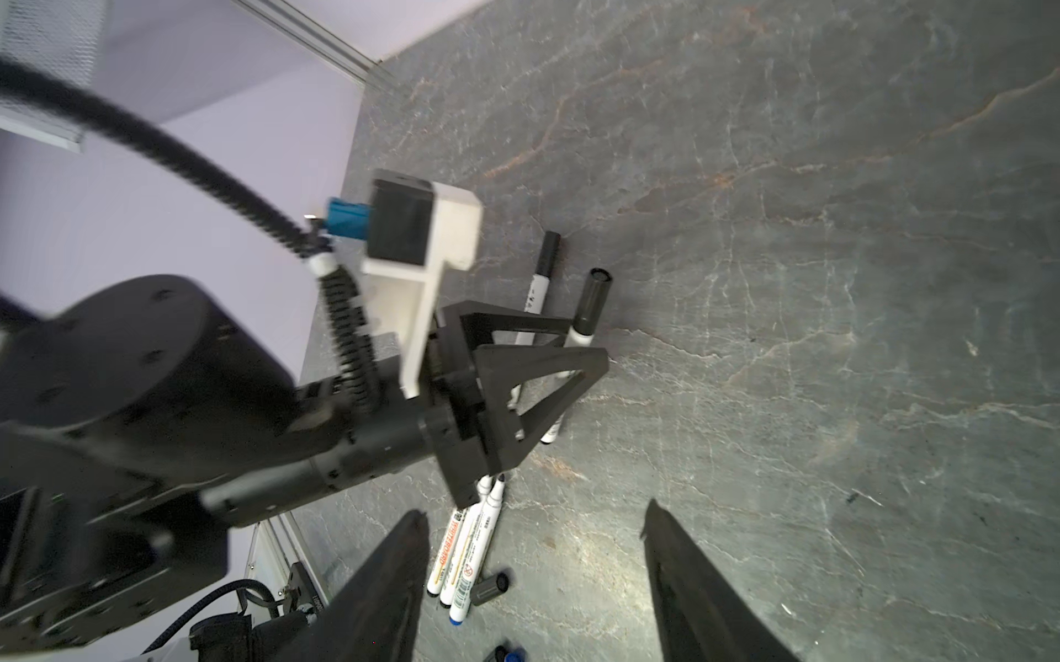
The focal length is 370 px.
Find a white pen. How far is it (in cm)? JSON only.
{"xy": [487, 520], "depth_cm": 29.5}
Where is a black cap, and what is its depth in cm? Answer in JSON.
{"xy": [598, 283], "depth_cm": 18.6}
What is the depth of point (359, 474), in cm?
18.7
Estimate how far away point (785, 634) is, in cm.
17.6
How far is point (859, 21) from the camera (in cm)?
19.0
